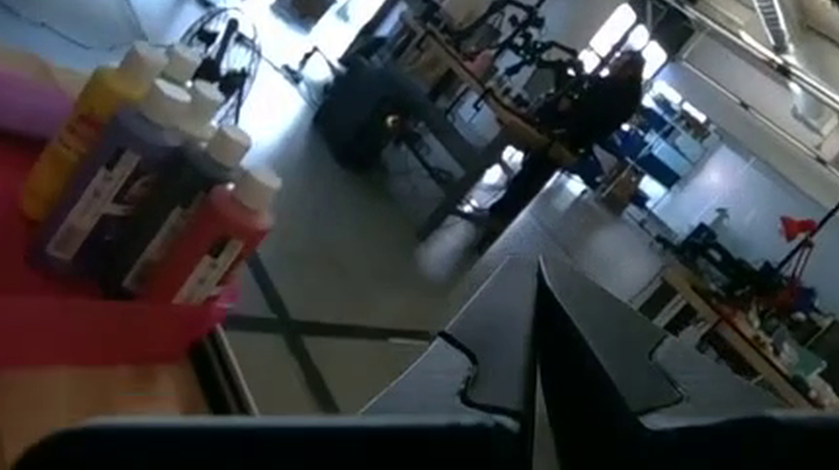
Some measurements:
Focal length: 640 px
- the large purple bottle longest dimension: 163 millimeters.
